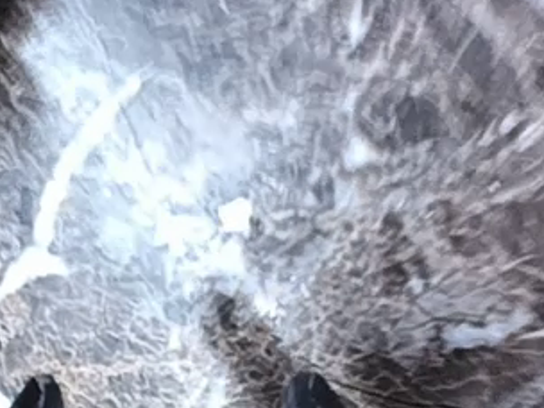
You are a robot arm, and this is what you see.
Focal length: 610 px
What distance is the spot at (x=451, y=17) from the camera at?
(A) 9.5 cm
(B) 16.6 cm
(A) 9.5 cm
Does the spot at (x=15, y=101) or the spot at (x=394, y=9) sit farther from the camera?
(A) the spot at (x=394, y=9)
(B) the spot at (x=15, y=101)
(B) the spot at (x=15, y=101)
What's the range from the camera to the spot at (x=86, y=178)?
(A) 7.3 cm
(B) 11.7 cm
(B) 11.7 cm
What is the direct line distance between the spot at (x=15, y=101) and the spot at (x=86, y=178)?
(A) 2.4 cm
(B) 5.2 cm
(A) 2.4 cm
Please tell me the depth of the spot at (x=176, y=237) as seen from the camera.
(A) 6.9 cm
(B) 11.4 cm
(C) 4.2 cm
(B) 11.4 cm
